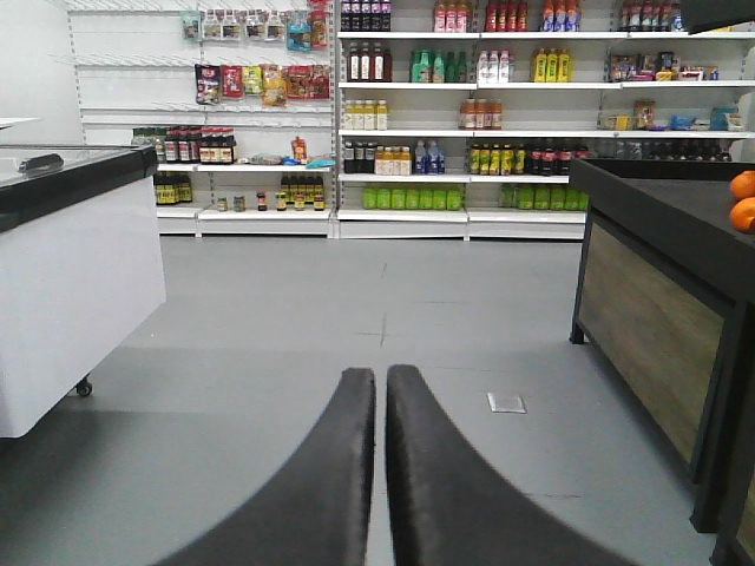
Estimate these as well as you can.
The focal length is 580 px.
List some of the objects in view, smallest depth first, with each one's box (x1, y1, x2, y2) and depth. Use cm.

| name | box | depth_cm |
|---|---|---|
| orange fruit | [730, 197, 755, 233] | 142.1 |
| orange fruit | [730, 170, 755, 200] | 184.3 |
| yellow bottle | [546, 48, 559, 83] | 373.6 |
| yellow bottle | [533, 48, 547, 83] | 374.4 |
| yellow bottle | [557, 50, 572, 83] | 375.3 |
| green bottle | [445, 52, 458, 83] | 385.9 |
| green bottle | [457, 52, 468, 83] | 392.0 |
| snack bag | [242, 66, 263, 96] | 399.6 |
| snack bag | [262, 65, 287, 106] | 399.7 |
| snack bag | [195, 65, 221, 105] | 399.9 |
| snack bag | [222, 65, 244, 98] | 400.8 |
| green can | [406, 187, 420, 210] | 405.2 |
| green can | [278, 186, 376, 210] | 406.5 |

